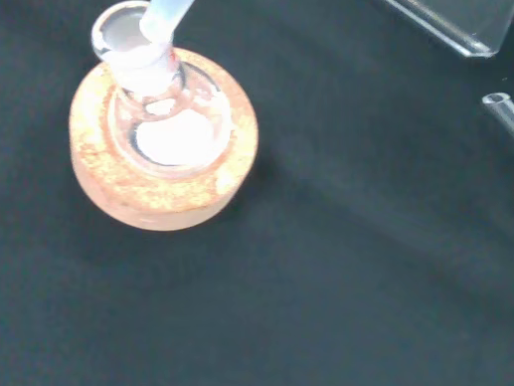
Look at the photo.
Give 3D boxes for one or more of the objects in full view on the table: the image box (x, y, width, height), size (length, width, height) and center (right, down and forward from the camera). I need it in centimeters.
1. cork ring stand: [70, 49, 188, 182], [7.8, 7.3, 3.3], [-4.1, -2.0, 27.5] cm

